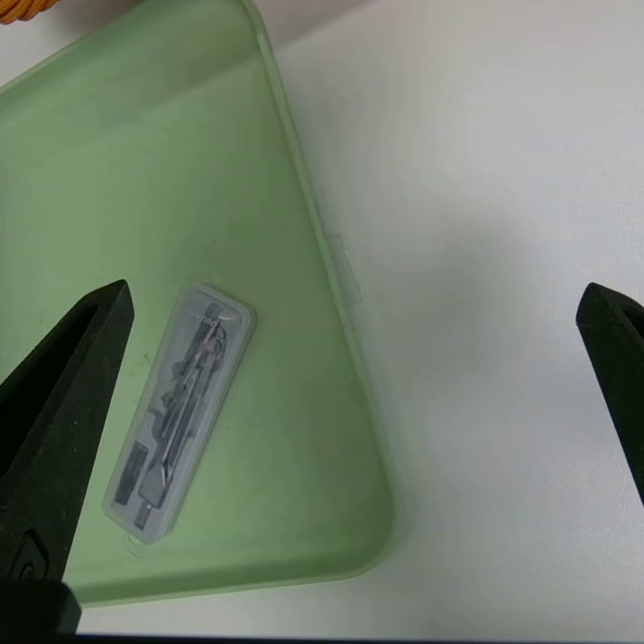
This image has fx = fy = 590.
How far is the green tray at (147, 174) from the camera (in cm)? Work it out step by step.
True size ≈ 27.5 cm
Edge pixels: (87, 36), (238, 587)
Size in the image = √((238 − 87)² + (587 − 36)²) = 571 px
Distance from the camera = focal length × true size ÷ size in the image = 590 × 27.5 ÷ 571 = 28.4 cm
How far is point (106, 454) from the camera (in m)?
0.30
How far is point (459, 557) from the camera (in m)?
0.24
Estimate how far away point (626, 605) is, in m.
0.22
